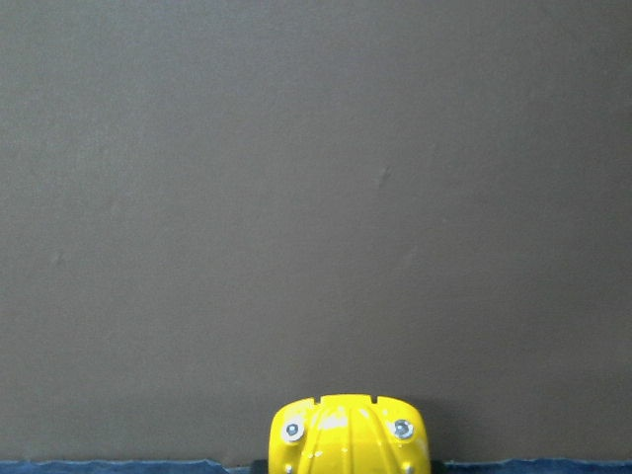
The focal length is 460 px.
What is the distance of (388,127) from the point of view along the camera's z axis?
0.169 meters

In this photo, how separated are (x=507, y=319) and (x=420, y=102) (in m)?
0.085

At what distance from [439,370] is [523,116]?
0.319 ft

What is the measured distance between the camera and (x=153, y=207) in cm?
17.4

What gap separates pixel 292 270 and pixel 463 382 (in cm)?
7.4

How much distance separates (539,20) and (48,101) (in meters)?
0.186

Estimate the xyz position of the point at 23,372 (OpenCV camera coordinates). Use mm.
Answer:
(-113, 51, 176)

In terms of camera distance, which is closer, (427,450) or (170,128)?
(427,450)

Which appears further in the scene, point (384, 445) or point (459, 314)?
point (459, 314)

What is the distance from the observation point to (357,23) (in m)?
0.170

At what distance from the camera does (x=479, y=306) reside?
16.6cm

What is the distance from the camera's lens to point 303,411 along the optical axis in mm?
134

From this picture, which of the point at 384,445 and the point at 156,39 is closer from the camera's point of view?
the point at 384,445

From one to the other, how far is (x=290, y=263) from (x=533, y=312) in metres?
0.089

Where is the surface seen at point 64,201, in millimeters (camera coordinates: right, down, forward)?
(-96, -14, 176)

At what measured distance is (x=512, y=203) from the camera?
166mm

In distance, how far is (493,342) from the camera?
165 millimetres

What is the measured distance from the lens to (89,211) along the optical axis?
6.89 inches

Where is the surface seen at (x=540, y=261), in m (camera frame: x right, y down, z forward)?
(0.080, 0.008, 0.165)

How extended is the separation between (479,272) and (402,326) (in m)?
0.034

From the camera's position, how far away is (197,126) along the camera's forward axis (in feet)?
0.568
